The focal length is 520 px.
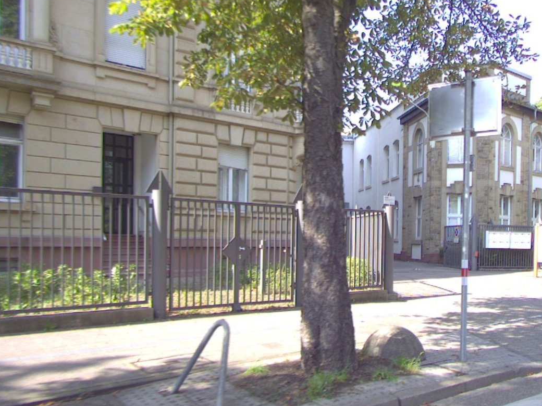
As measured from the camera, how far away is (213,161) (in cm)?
1572

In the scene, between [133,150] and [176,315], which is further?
[133,150]

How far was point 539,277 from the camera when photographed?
1663cm

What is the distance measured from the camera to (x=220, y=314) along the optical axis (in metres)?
8.99

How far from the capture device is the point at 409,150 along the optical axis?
28.5 meters

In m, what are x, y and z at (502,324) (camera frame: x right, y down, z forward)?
(4.10, 2.07, 8.69)

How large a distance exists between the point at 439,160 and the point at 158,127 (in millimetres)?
15033

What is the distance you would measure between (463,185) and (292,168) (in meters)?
10.8

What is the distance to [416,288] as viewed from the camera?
13432mm

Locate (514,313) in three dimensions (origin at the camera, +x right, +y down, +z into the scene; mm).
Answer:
(4844, 2106, 9745)

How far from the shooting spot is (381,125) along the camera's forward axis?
19.1 ft

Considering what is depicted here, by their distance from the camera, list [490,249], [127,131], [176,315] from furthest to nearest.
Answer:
[490,249] → [127,131] → [176,315]

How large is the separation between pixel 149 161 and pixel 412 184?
54.2 feet

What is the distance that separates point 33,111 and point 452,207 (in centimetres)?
1909

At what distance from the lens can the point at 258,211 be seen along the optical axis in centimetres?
979

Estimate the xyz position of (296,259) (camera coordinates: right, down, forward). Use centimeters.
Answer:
(90, 191, 1783)

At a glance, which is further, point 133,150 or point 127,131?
point 133,150

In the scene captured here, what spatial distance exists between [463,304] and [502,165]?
52.8ft

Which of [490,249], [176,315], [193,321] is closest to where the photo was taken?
[193,321]

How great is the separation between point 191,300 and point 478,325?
5.60 m

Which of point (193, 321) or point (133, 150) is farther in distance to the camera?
point (133, 150)

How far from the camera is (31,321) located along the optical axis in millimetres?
7510

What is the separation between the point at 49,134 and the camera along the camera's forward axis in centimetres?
1354
